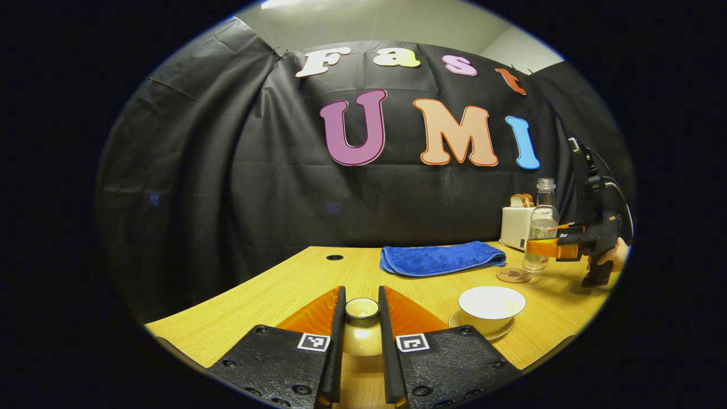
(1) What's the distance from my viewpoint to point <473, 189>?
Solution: Approximately 0.617 m.
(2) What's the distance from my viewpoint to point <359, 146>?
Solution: Approximately 0.641 m.
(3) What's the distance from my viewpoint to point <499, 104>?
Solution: Approximately 0.546 m.
